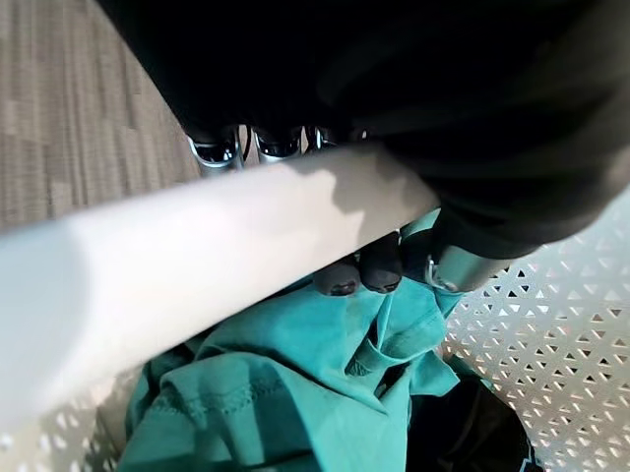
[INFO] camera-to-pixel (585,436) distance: 20 centimeters.
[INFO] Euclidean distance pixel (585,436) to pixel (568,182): 23 centimeters.
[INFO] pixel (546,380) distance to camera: 20 centimeters.
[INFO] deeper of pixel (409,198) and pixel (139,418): Pixel (139,418).
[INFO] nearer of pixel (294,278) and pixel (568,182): Pixel (568,182).
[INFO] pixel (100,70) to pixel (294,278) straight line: 100 centimeters.
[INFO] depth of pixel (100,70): 77 centimeters.
